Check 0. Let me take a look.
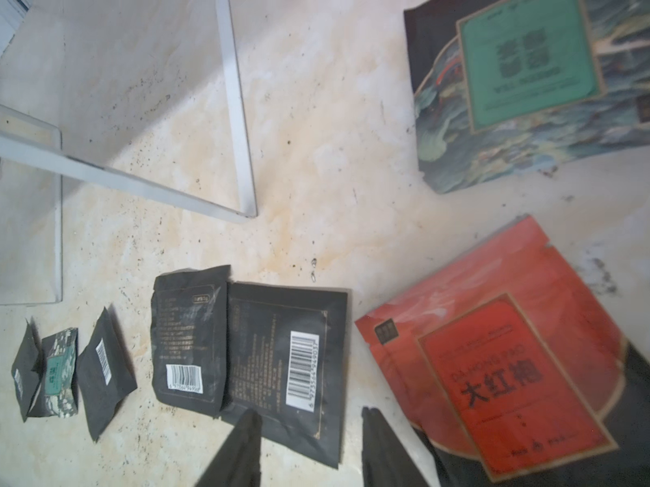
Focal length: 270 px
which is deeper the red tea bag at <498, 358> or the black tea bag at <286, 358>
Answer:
the black tea bag
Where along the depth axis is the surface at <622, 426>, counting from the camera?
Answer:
about 82 mm
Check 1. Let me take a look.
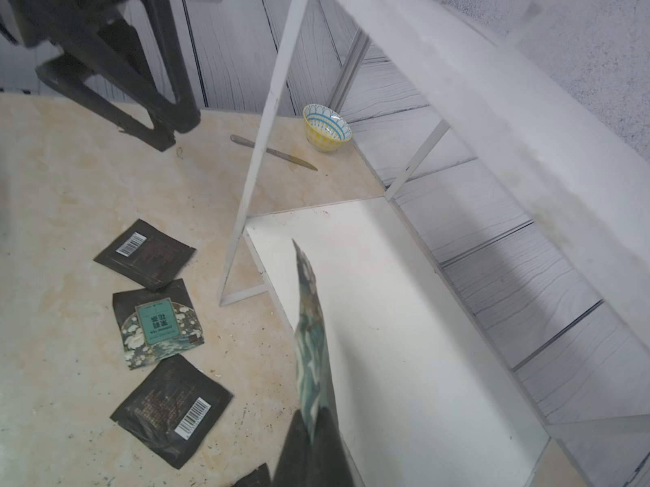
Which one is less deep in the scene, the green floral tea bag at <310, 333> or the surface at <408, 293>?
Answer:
the green floral tea bag at <310, 333>
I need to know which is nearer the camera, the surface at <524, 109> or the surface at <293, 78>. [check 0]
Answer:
the surface at <524, 109>
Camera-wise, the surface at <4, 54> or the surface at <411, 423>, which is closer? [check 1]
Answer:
the surface at <411, 423>
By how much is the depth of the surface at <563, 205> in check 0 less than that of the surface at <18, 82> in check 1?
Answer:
314 mm
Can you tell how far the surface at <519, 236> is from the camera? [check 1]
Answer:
about 504 mm
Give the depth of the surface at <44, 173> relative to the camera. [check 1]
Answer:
about 349 mm
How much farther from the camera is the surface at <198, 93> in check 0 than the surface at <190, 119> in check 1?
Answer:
33 mm
